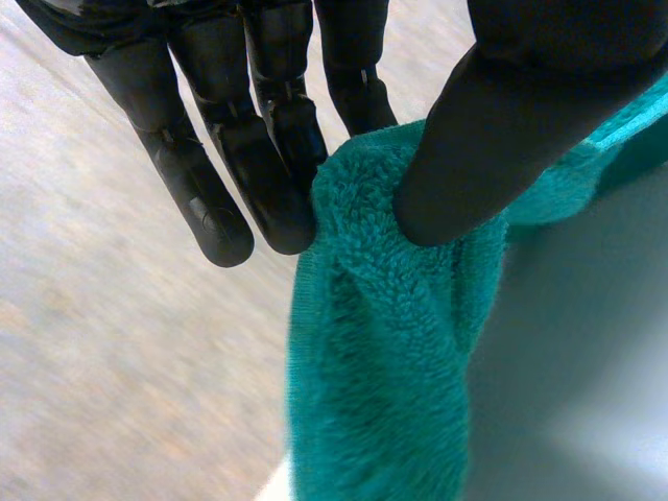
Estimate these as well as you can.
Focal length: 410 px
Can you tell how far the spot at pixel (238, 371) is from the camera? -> 618mm from the camera.
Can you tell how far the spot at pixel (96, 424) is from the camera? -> 562mm from the camera.
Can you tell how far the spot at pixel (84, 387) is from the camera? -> 563mm from the camera.
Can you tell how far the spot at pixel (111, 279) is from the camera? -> 590mm from the camera.
